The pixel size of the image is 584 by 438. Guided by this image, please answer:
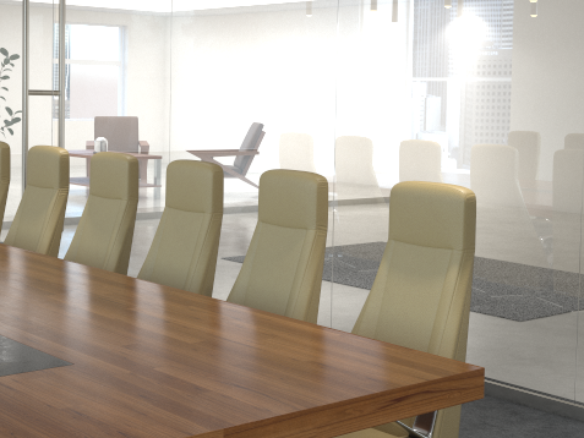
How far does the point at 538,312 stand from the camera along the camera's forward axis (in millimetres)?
6181

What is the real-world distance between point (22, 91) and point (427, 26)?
16.7ft

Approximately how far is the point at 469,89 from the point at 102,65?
426cm

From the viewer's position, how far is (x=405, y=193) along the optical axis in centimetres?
456

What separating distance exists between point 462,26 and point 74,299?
3110 millimetres

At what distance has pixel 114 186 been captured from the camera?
620 cm

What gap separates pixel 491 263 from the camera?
21.0 ft

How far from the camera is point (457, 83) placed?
257 inches

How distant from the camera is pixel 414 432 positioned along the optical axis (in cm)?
409

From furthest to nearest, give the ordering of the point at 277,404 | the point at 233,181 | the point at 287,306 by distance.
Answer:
the point at 233,181 → the point at 287,306 → the point at 277,404

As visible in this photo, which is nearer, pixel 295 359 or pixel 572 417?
pixel 295 359

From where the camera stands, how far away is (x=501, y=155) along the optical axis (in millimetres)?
6306

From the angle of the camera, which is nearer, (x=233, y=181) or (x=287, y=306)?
(x=287, y=306)

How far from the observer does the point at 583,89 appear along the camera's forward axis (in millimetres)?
5846

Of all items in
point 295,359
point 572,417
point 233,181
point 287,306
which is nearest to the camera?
point 295,359

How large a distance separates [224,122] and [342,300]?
179cm

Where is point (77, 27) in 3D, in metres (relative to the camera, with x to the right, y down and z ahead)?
(-1.97, -1.76, 9.95)

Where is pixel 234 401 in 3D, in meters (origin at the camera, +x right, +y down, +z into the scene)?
(-0.16, 0.51, 3.07)

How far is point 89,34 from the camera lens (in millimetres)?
9794

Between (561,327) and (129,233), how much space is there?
2472mm

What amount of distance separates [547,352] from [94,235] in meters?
2.66

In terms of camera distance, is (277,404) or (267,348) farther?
(267,348)

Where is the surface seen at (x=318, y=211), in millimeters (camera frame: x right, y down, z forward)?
(122, -37, 4928)
